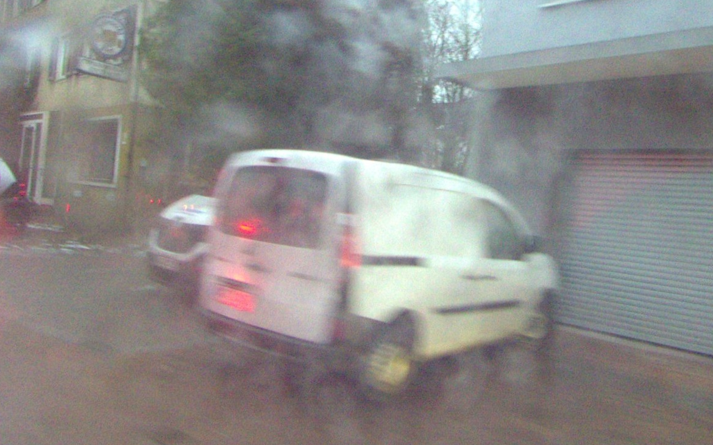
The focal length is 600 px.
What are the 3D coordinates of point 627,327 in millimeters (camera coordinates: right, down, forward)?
(3432, 1285, 7330)

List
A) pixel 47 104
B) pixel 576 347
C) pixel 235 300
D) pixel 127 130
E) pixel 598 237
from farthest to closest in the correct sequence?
pixel 47 104 > pixel 127 130 > pixel 598 237 > pixel 576 347 > pixel 235 300

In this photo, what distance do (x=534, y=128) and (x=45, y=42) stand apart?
16429 mm

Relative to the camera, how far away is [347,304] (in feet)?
13.5

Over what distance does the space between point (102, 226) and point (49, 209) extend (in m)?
3.75

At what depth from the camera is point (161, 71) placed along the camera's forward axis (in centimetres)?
1372

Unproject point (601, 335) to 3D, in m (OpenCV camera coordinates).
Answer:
(3.14, 1.40, 7.44)

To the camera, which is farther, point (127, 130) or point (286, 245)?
point (127, 130)

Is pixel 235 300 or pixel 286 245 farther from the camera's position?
pixel 235 300

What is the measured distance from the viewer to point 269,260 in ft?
14.7

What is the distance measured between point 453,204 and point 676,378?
3.02 meters

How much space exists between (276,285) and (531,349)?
330 centimetres

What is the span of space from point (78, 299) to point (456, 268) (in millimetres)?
4661

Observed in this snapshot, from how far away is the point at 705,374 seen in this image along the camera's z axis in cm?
592

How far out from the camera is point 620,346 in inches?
273

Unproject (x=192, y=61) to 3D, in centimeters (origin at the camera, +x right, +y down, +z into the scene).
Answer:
(-359, -343, 1369)

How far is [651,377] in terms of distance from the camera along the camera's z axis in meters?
6.69

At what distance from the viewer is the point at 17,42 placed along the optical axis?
1826cm

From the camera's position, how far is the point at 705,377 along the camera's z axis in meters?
5.89

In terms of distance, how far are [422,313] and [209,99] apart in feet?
35.4

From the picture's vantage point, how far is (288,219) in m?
4.41

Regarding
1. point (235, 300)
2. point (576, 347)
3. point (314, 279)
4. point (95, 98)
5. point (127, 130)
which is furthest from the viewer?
point (95, 98)
